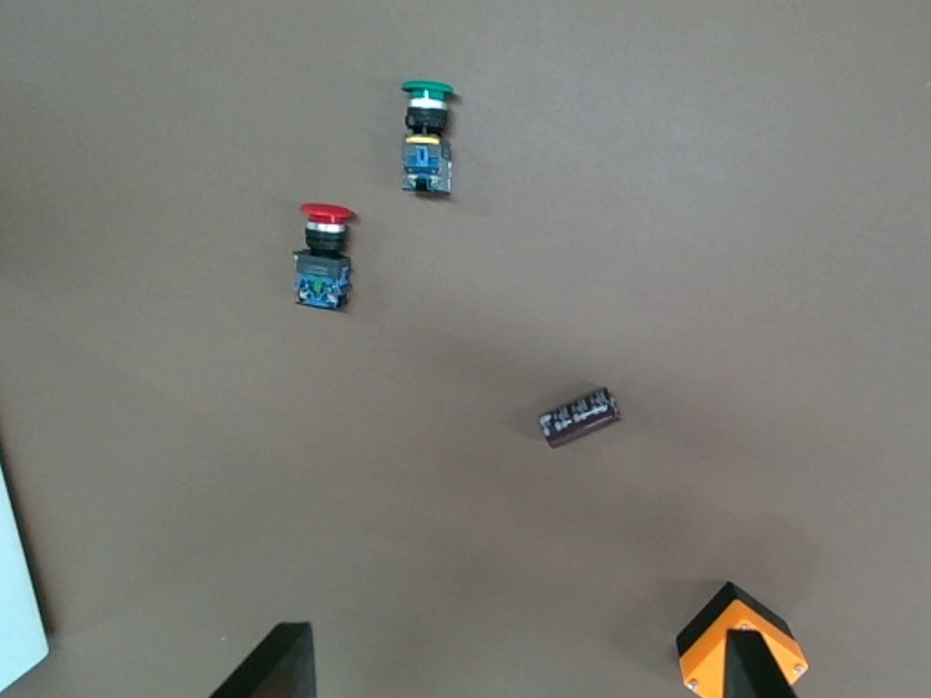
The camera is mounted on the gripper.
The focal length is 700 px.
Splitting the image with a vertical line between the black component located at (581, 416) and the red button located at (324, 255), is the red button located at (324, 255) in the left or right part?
left
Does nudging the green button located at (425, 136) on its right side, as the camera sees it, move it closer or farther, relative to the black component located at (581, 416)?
farther
